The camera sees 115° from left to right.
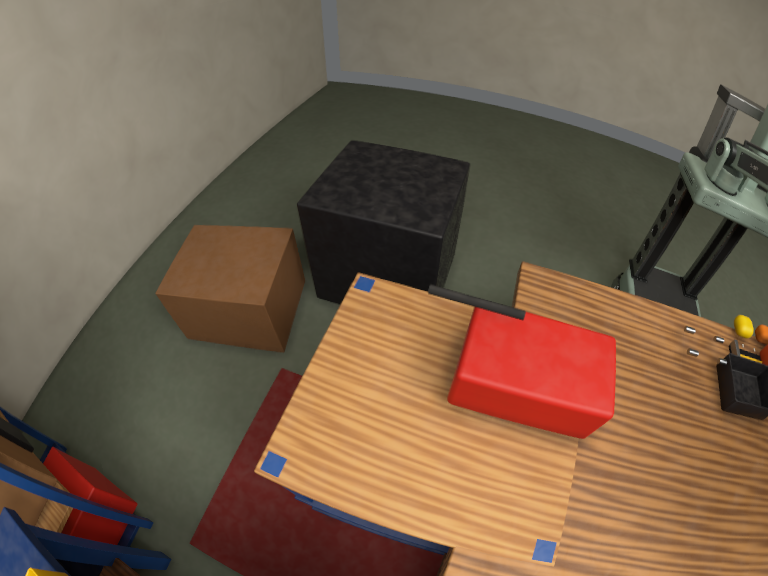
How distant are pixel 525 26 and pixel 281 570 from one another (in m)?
4.520

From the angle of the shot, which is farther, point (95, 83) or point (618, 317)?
point (95, 83)

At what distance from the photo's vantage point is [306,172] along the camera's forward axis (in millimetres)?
2688

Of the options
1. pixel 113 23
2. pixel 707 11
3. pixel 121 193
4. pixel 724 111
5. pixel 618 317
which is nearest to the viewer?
pixel 618 317

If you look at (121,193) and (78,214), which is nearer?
(78,214)

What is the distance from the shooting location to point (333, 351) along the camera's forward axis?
796 millimetres

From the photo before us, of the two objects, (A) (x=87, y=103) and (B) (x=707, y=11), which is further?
(B) (x=707, y=11)

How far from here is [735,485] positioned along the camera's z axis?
530 mm

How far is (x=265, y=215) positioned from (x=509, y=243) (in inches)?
60.89

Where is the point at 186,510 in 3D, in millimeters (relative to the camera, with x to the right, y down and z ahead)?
(-817, 921, 1257)

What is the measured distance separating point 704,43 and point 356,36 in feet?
12.466

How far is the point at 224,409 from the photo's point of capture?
1.561m

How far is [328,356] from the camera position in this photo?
78.8 cm

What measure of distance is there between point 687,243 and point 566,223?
1.083 meters

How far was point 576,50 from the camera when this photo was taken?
3.017 meters

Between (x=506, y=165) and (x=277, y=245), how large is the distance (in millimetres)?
1944

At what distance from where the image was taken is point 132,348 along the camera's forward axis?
174.4 centimetres

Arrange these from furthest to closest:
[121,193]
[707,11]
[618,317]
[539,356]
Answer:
[707,11], [121,193], [618,317], [539,356]

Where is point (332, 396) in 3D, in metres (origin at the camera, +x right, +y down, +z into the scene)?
(-0.101, 0.214, 0.731)

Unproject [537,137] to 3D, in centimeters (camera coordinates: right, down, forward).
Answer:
(138.2, -135.5, 308.6)

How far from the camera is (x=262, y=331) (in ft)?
5.311

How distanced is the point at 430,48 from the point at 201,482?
4.290 meters

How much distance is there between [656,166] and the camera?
2.931m
